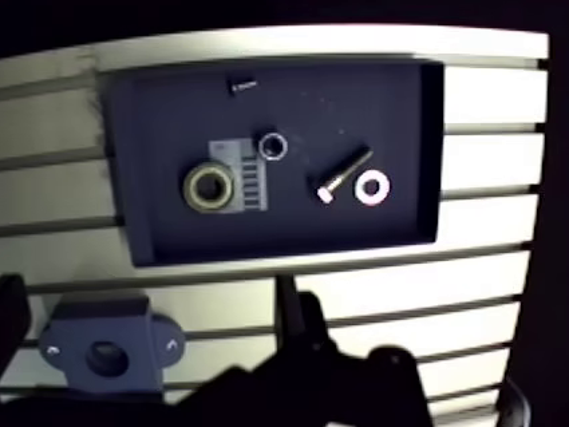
**Give the depth of the surface at column 391, row 134 relative to the camera. (Unit: m) Roughly is fine.**
About 0.34m

**What depth would a depth sensor at the camera report for the surface at column 340, row 210? (Unit: m) Roughly is fine.**
About 0.36m

**For this image, determine the depth of the surface at column 326, row 51. (Unit: m) Roughly is fine.**
About 0.32m

**Is the surface at column 107, row 228 further back in the scene than the surface at column 549, row 383? Reply YES or NO.**
NO

**Can you tell me whether the surface at column 524, row 368 or the surface at column 383, row 204 is closer to the camera?**
The surface at column 383, row 204

